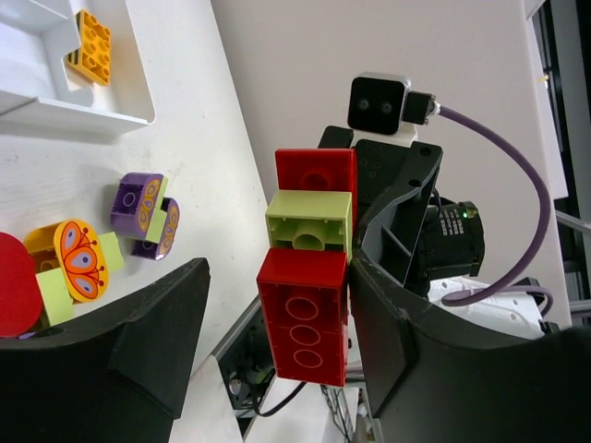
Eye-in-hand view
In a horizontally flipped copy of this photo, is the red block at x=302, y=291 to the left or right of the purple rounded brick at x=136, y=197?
left
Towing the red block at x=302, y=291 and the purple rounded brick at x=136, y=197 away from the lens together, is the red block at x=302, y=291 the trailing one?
yes
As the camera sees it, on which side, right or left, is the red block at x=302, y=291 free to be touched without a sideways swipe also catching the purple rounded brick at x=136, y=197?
right
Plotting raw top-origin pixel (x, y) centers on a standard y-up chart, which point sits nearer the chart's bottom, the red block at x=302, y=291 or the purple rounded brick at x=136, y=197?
the purple rounded brick
